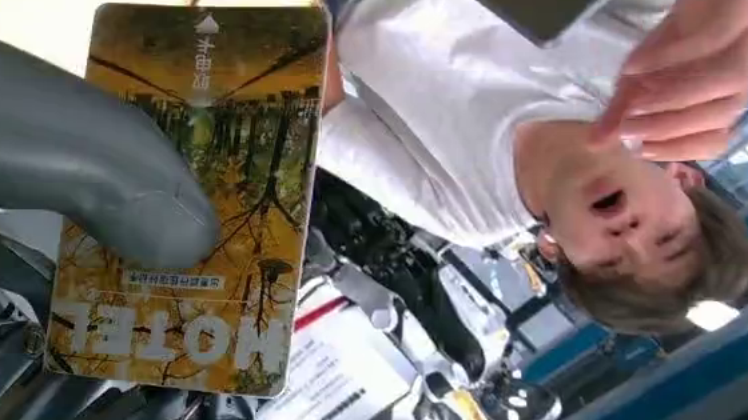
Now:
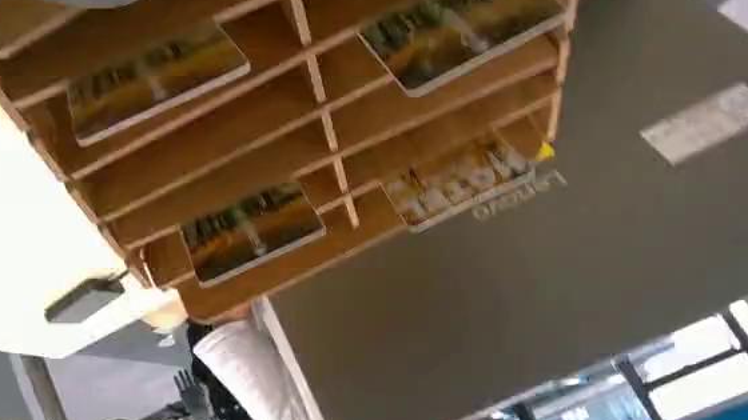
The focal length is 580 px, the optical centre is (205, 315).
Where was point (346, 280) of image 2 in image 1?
out of view
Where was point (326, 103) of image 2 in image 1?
out of view
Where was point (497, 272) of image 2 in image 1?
out of view
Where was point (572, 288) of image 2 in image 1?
out of view
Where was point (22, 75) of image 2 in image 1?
out of view
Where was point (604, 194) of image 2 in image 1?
out of view
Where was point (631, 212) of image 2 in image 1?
out of view
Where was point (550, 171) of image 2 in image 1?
out of view
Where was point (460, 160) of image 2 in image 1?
out of view
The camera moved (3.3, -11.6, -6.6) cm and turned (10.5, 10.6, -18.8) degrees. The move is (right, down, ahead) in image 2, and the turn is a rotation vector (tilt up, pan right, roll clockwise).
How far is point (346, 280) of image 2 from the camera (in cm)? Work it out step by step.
Same point in image 1: out of view, so can't triangulate
Estimated depth ~ 40.6 cm
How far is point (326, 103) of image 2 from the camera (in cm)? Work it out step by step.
Same point in image 1: out of view, so can't triangulate
Estimated depth ~ 22.8 cm
